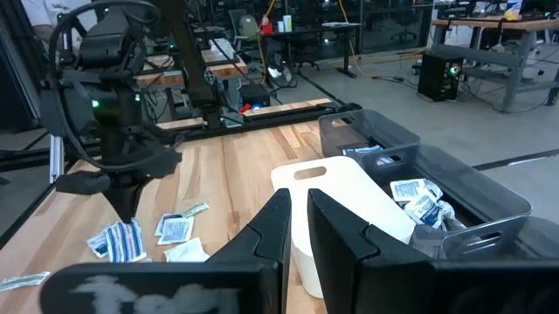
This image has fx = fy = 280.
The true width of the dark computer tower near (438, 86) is 1.3 ft.
